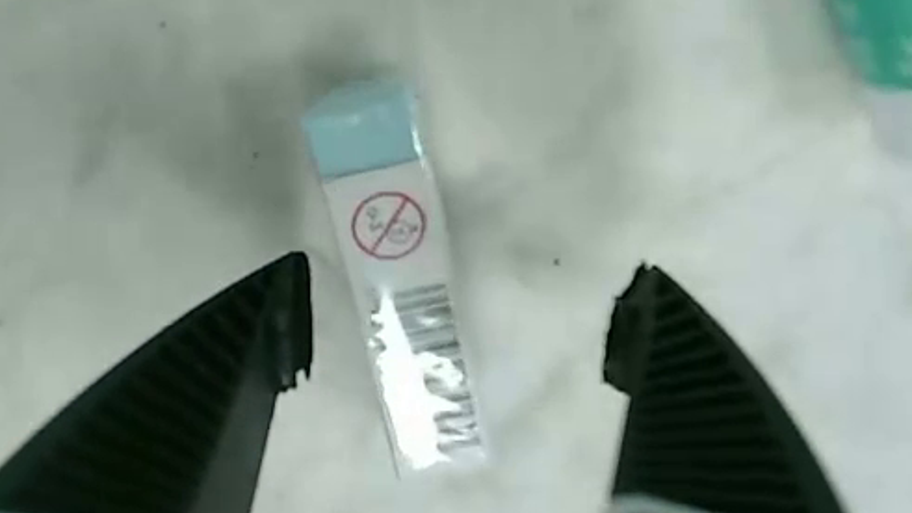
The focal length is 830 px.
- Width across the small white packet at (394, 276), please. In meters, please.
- 0.014 m
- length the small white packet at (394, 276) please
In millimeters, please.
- 60 mm
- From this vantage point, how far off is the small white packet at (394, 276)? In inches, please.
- 4.6 in
